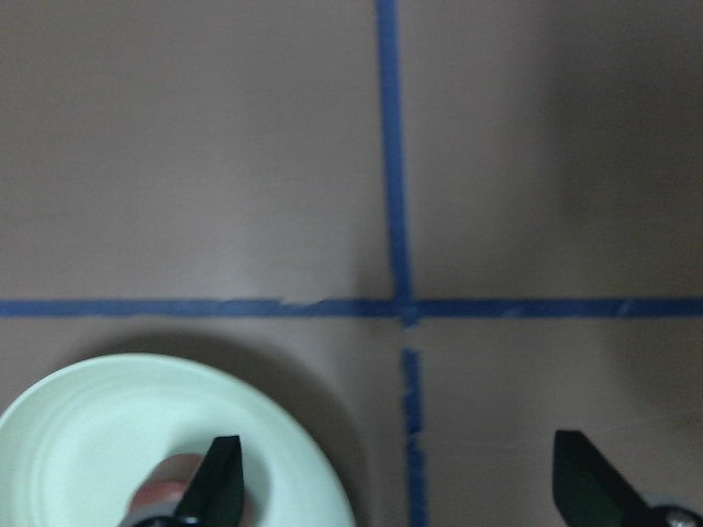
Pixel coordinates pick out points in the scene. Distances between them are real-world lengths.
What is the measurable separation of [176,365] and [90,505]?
106mm

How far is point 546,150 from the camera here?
23.9 cm

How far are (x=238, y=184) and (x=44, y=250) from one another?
0.112 meters

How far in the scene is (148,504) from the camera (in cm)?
23.5

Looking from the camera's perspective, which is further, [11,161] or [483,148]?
[11,161]

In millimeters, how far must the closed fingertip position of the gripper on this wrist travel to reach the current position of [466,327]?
104

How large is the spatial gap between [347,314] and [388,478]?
0.292ft

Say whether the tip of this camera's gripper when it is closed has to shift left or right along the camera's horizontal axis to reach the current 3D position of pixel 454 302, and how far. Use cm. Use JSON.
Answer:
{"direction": "right", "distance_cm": 3.7}

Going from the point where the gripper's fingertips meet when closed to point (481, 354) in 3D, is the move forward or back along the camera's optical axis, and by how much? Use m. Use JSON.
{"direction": "forward", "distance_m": 0.092}

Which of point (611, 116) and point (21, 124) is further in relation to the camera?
point (21, 124)

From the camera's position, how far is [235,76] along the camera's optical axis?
249mm

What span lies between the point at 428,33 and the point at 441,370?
0.162m

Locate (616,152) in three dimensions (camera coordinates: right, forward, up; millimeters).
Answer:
(122, 236, 53)

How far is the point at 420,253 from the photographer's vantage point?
25.0 cm

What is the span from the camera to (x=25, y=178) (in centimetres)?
26.5

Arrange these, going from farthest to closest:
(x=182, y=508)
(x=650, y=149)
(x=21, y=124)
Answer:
(x=21, y=124)
(x=650, y=149)
(x=182, y=508)

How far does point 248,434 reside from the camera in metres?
0.261

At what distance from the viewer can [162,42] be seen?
0.821ft

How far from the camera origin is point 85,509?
0.913ft

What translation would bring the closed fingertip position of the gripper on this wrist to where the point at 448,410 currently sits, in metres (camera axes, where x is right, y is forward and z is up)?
(0.035, 0.097, -0.016)

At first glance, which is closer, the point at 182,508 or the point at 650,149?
the point at 182,508

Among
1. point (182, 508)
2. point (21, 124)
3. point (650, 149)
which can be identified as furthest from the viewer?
point (21, 124)

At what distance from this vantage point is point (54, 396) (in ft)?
0.855

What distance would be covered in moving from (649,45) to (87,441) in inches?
13.47

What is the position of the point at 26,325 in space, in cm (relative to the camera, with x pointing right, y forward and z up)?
(-17.7, 27.5, -3.2)

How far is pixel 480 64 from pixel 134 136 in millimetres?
173

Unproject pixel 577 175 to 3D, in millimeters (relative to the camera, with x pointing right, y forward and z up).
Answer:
(104, 239, 42)
